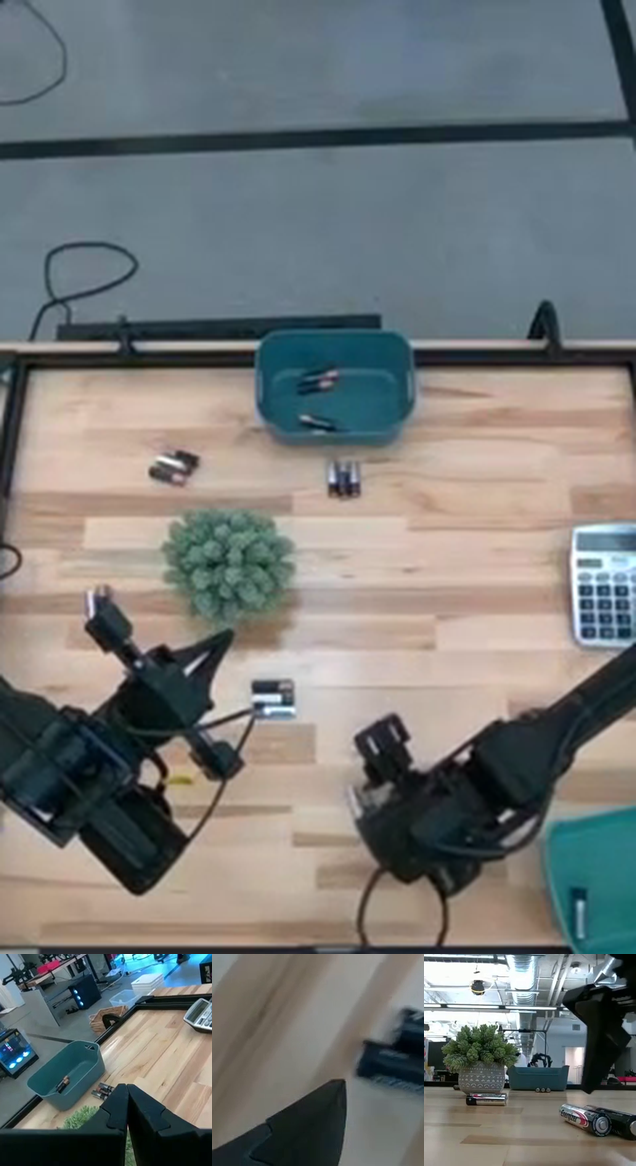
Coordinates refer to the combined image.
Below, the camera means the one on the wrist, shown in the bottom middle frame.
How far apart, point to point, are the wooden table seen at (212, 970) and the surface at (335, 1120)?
7.1cm
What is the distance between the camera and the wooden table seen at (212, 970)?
12.8cm
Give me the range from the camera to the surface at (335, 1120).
9.5cm
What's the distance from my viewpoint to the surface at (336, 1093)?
9.4cm
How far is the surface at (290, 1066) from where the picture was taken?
12.8cm
